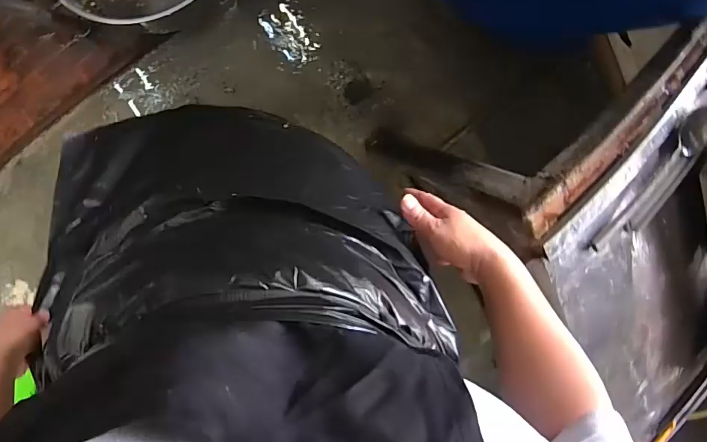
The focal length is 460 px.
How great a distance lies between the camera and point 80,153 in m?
0.772

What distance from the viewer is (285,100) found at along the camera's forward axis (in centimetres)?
129.3

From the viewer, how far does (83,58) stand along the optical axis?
1.003 meters

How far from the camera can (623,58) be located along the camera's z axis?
1.364 m

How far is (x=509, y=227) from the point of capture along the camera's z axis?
72.8cm

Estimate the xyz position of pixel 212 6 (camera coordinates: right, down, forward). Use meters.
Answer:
(-0.391, -0.617, 1.175)

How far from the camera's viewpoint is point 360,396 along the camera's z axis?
0.688 ft

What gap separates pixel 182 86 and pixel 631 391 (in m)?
1.417

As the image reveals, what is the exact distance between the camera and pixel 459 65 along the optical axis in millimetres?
1383

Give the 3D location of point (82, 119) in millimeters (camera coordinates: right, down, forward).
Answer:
(-783, -289, 1150)

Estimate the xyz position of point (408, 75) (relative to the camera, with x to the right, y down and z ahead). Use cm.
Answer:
(18.1, -44.3, 137.3)

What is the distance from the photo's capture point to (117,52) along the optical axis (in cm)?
104.8

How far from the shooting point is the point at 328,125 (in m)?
1.328
